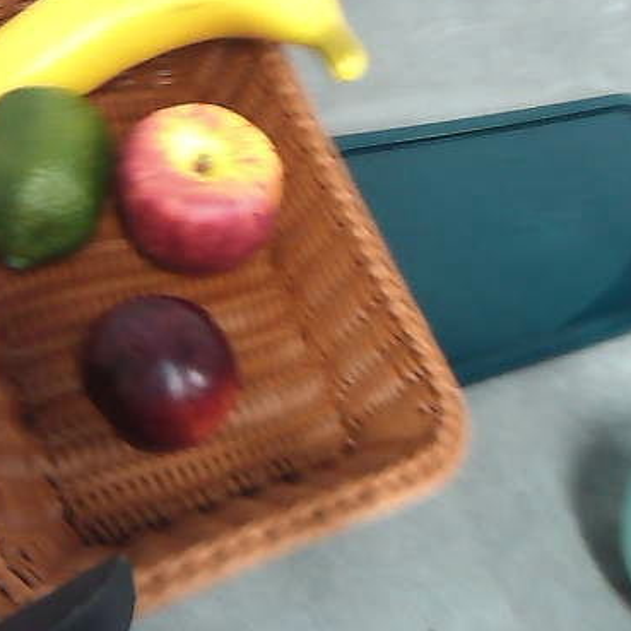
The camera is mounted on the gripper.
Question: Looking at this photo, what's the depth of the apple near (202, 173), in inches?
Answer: Roughly 13.0 inches

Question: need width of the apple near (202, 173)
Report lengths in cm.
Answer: Roughly 6.7 centimeters

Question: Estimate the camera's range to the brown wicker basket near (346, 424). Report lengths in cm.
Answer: Roughly 37.0 centimeters

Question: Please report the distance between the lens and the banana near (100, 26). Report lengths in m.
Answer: Roughly 0.349 meters

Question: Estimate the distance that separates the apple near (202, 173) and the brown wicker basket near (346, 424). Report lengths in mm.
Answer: Roughly 129 millimeters

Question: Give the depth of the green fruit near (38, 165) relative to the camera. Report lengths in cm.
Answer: Roughly 31.8 centimeters

